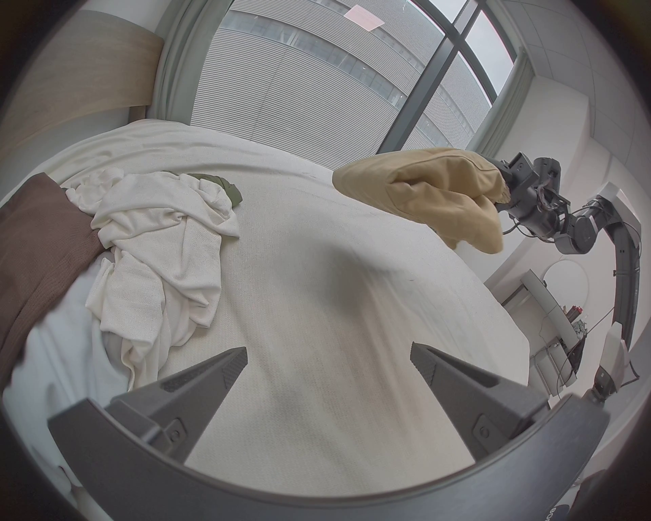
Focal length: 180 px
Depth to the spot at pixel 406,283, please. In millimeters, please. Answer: The depth is 355 mm.
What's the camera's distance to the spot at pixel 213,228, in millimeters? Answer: It's roughly 179 mm from the lens.
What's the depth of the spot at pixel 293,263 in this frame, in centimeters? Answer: It's roughly 24.9 cm from the lens.
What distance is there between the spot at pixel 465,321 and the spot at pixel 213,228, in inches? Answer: Just about 21.2 in.
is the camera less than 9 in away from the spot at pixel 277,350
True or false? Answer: true
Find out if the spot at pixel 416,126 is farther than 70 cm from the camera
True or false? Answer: true
